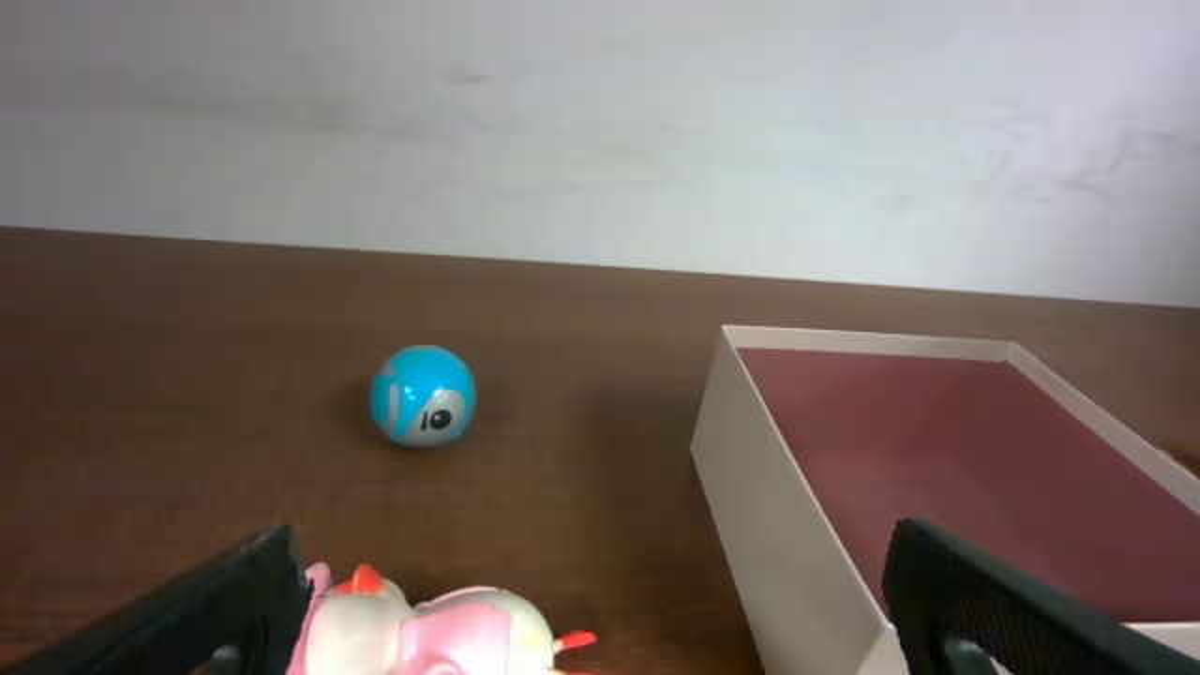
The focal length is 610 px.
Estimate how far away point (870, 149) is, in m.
0.604
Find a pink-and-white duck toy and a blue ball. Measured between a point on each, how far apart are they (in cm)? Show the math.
Pink-and-white duck toy: pixel (477, 630), depth ≈ 21.1 cm
Blue ball: pixel (422, 387), depth ≈ 33.2 cm
Gap in the image plane ≈ 9.3 cm
Depth gap = 33.2 - 21.1 = 12.1 cm
Distance = sqrt(gap in the image plane^2 + depth gap^2) = sqrt(9.3^2 + 12.1^2) = 15.3 cm
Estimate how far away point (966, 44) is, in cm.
56.3
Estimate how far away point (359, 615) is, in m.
0.210
